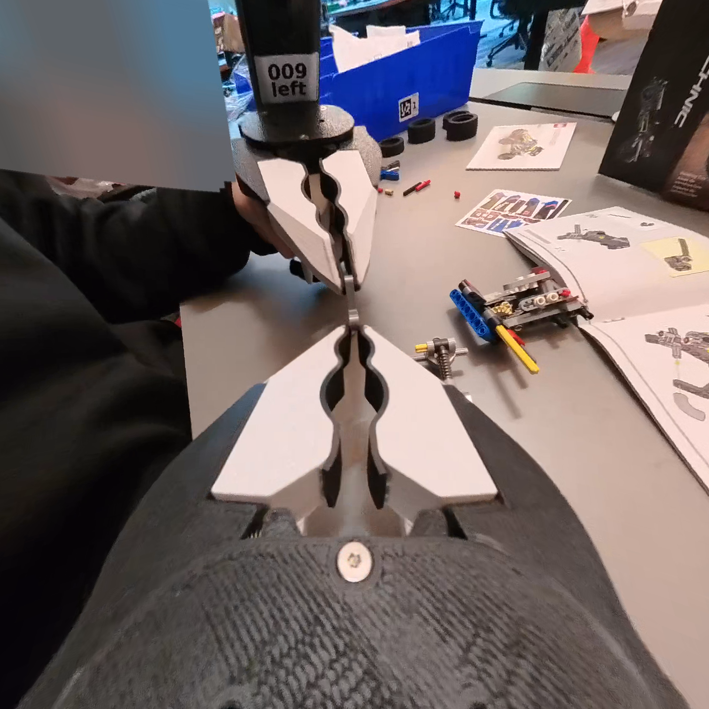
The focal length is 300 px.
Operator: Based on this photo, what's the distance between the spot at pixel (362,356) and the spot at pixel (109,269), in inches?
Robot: 12.3
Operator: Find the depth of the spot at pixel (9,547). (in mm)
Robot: 128
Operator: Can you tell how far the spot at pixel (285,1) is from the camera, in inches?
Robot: 6.1
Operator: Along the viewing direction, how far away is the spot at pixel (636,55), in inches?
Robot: 94.6
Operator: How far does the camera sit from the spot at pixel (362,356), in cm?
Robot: 12.9
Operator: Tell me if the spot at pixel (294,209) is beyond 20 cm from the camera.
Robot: Nope
